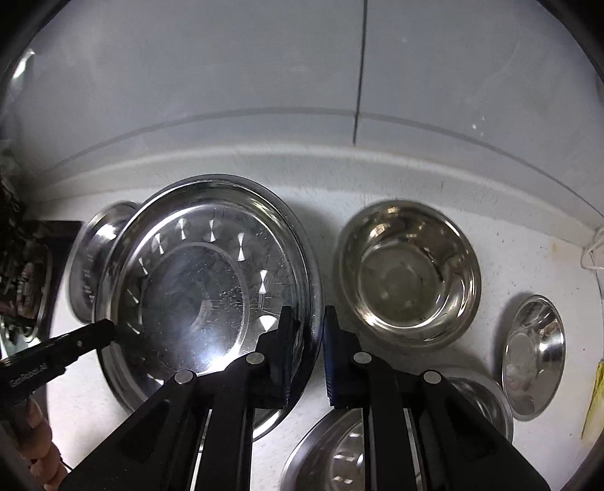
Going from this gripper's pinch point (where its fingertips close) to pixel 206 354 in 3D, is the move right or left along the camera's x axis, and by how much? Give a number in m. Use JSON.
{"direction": "left", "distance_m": 0.064}

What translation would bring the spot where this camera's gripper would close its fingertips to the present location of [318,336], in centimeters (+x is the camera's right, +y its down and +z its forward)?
(0.6, 0.5, -1.5)

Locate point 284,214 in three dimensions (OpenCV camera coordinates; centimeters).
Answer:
(-1.2, -2.5, 14.2)

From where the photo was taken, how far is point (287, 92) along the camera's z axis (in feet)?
0.511

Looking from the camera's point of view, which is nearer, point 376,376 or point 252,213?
point 376,376

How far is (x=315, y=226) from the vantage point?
225mm

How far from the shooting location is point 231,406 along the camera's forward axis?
5.4cm

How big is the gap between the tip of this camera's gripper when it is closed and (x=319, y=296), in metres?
0.018

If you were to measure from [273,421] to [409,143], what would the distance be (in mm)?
237

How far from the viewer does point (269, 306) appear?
0.134m

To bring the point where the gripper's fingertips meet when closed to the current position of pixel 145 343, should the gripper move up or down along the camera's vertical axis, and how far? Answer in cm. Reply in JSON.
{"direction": "down", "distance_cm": 2.9}

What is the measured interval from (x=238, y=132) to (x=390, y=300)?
8.18 inches

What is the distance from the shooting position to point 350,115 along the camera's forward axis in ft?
0.557

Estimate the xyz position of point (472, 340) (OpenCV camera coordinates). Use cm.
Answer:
(15.5, 7.9, 16.4)

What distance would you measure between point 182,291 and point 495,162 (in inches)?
11.99

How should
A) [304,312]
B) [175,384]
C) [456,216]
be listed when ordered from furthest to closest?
[456,216] → [304,312] → [175,384]

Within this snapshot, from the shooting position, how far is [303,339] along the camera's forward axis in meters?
0.116

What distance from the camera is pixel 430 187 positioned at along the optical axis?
8.33 inches

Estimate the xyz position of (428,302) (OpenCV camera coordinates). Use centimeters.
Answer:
(10.2, 3.9, 17.1)

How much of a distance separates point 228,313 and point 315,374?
0.285ft

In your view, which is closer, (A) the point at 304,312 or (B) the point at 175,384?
(B) the point at 175,384

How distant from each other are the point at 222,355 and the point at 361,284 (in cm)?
11.4

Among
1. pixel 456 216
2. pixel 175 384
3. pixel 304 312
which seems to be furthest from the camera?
pixel 456 216

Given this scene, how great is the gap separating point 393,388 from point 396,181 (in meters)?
0.206

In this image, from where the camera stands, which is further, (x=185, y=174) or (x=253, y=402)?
(x=185, y=174)

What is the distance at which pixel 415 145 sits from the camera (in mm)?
182

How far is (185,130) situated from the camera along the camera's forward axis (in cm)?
19.7
